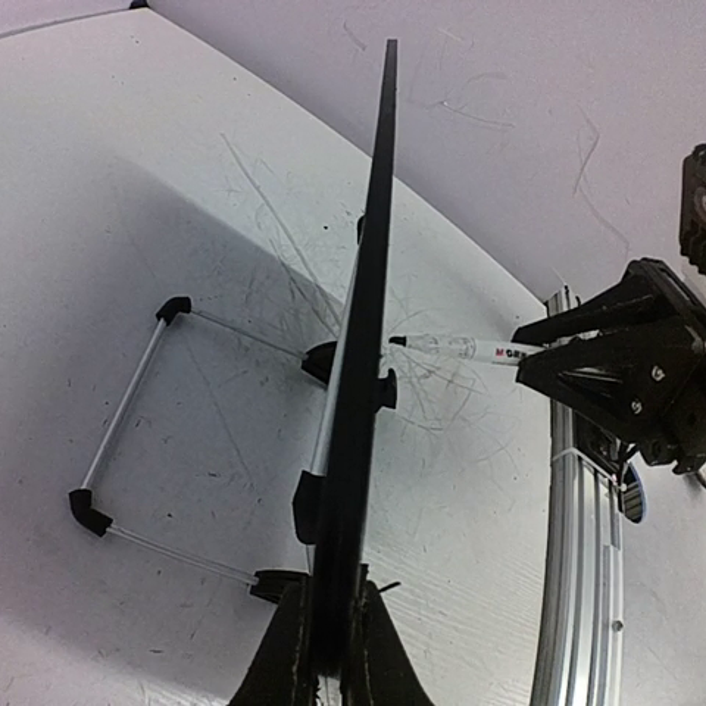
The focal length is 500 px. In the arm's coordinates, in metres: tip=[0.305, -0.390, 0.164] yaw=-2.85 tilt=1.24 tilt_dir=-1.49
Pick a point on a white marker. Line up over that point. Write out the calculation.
White marker: pixel (450, 346)
Where the gripper would land: (158, 650)
Error right in the picture ≈ 0.066 m
Error up in the picture ≈ 0.112 m
Picture right, in the arm's axes = (cos(yaw), sin(yaw)) = (cos(-2.85), sin(-2.85)) = (-0.958, -0.287)
Picture up, in the arm's axes = (-sin(yaw), cos(yaw)) = (0.287, -0.958)
Move = error right × picture right + error up × picture up = 0.066 × (-0.958, -0.287) + 0.112 × (0.287, -0.958) = (-0.031, -0.126) m
New position = tip + move = (0.305, -0.390) + (-0.031, -0.126) = (0.274, -0.516) m
Distance to move = √((-0.031)² + (-0.126)²) = 0.130 m
Lined up before the move (within 0.02 m)? 0.130 ≥ 0.02, so no
